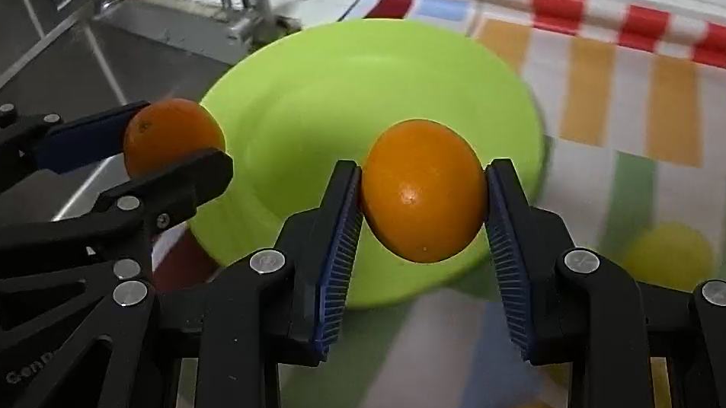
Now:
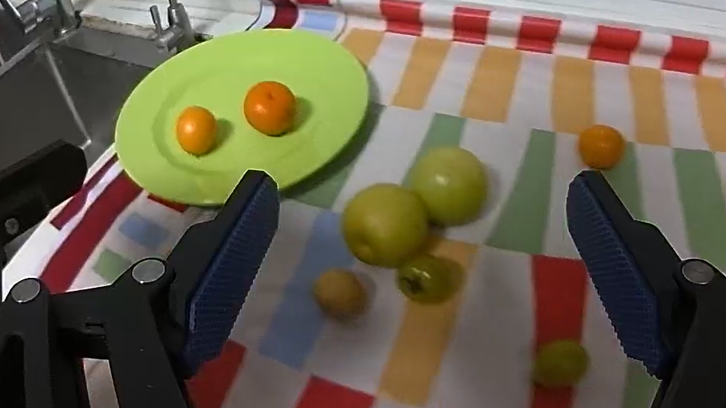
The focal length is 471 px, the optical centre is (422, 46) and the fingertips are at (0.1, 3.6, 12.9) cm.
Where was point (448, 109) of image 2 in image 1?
[631, 147]
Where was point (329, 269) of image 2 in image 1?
[519, 399]
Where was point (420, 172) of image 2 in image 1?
[641, 251]
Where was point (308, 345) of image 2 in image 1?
out of view
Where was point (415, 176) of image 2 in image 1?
[624, 250]
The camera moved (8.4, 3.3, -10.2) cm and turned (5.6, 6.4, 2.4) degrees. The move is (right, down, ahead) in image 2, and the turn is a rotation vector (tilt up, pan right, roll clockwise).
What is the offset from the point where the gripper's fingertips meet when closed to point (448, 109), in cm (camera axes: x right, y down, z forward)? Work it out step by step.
Same point in image 1: (631, 147)
Lens distortion: too large to triangulate
Depth ≈ 37.8 cm
Right of the camera = (x - centre x) × depth / focal length = (448 - 422) × 37.8 / 471 = 2.1 cm
Down from the camera = (y - centre y) × depth / focal length = (109 - 46) × 37.8 / 471 = 5.1 cm
From the fingertips = (right, down, depth) - fingertips = (2.1, 5.1, 37.8) - (0.1, 3.6, 12.9) = (2.0, 1.5, 24.9) cm
Between the fingers? no
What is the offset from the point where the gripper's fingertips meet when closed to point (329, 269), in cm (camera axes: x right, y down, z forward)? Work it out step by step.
Same point in image 1: (519, 399)
Lens distortion: too large to triangulate
Depth ≈ 23.5 cm
Right of the camera ≈ -5.1 cm
Down from the camera ≈ 12.2 cm
From the fingertips = (right, down, depth) - fingertips = (-5.1, 12.2, 23.5) - (0.1, 3.6, 12.9) = (-5.2, 8.6, 10.6) cm
Between the fingers? no
